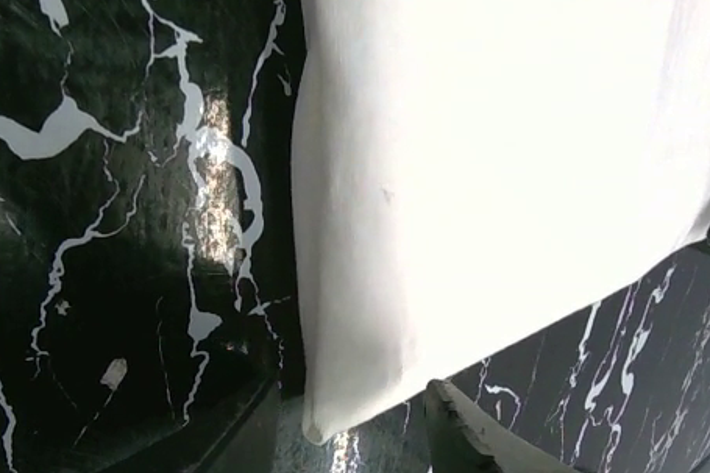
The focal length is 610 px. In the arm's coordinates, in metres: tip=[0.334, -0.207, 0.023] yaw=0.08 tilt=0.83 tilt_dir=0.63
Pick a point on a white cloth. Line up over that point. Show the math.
White cloth: pixel (523, 111)
Where the gripper would land: (334, 391)
Error right in the image ≈ 0.060 m
Error up in the image ≈ 0.062 m
Image right, in the arm's axes = (cos(yaw), sin(yaw)) = (cos(0.08), sin(0.08)) = (0.997, 0.080)
Image up, in the arm's axes = (-sin(yaw), cos(yaw)) = (-0.080, 0.997)
Move = error right × image right + error up × image up = 0.060 × (0.997, 0.080) + 0.062 × (-0.080, 0.997) = (0.055, 0.067) m
Target = tip + move = (0.334, -0.207) + (0.055, 0.067) = (0.389, -0.140) m
Distance to move = √(0.055² + 0.067²) = 0.087 m
Already lined up (within 0.02 m)? 0.087 ≥ 0.02, so no
